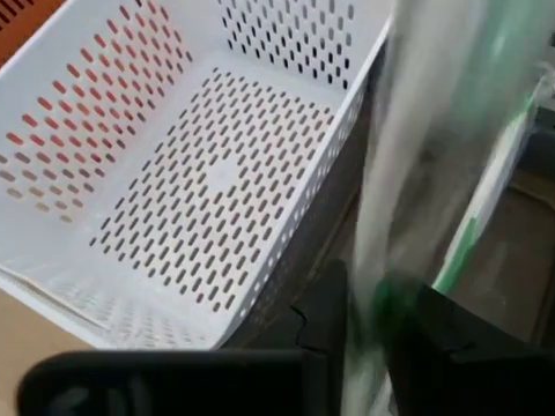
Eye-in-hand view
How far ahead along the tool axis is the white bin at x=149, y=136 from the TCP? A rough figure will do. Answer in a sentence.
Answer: To be level with the white bin, the gripper must still advance 15 cm.
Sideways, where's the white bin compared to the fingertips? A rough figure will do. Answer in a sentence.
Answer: The horizontal offset in the image from the tool tip to the white bin is 12 cm left.
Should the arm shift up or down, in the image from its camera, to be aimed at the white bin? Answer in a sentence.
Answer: For the fingers to point right at the white bin, the wrist-cam view says move up.
